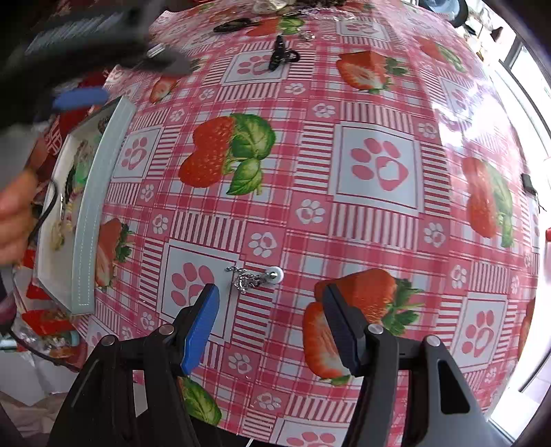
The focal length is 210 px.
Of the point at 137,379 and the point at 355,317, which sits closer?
the point at 355,317

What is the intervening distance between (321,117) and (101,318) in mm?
319

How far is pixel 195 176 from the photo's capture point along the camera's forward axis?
0.171m

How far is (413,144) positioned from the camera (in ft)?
0.439

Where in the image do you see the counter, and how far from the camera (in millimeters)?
(379, 213), 133 millimeters

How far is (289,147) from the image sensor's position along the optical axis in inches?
6.16

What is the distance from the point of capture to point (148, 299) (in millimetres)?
167

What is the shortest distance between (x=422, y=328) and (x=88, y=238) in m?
0.334

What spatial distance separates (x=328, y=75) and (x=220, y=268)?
208mm

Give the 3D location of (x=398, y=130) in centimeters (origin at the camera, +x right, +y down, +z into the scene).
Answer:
(10.8, -8.8, 13.8)

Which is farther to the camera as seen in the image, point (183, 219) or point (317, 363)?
point (183, 219)

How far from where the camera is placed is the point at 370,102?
14.6 centimetres

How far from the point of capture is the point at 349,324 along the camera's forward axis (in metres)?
0.076

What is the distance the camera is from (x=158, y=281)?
166 mm

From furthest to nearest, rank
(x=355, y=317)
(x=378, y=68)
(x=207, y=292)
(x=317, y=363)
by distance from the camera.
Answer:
(x=378, y=68) > (x=317, y=363) > (x=207, y=292) > (x=355, y=317)

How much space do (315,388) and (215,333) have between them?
87 mm

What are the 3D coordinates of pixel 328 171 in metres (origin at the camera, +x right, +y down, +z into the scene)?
(0.043, -0.046, 0.147)

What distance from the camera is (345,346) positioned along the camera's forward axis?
7.3cm
